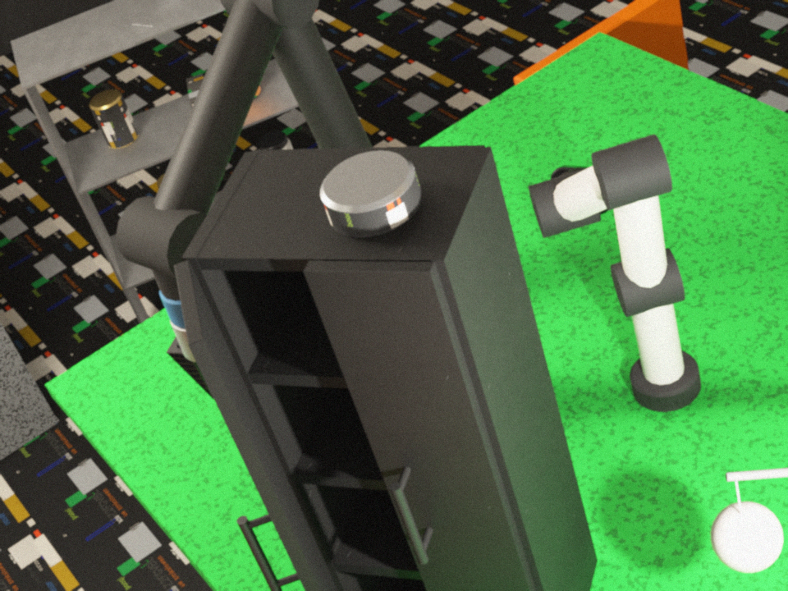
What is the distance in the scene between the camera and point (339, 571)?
1.57 meters

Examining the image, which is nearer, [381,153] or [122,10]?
[381,153]

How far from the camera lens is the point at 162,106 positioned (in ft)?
10.56

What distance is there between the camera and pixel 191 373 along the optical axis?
1837mm

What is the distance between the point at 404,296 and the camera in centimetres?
120.9

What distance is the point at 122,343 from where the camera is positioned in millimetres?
2201

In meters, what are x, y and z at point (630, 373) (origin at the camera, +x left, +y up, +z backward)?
(-0.303, -0.099, -1.834)

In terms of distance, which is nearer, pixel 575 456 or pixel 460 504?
pixel 460 504

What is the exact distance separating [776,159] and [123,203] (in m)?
2.28

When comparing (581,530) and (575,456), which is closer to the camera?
(581,530)

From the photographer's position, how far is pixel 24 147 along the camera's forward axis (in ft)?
14.32

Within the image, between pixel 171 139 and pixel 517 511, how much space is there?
1896 mm

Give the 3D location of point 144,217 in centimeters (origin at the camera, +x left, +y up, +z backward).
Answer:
(29.1, 9.0, -167.1)

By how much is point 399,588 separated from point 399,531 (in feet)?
0.51

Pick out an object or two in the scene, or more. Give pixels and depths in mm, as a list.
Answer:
- can [371,194]: 1222 mm

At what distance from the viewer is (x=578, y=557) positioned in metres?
1.59

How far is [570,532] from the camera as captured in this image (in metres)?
1.56

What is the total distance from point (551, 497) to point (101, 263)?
2.51 meters
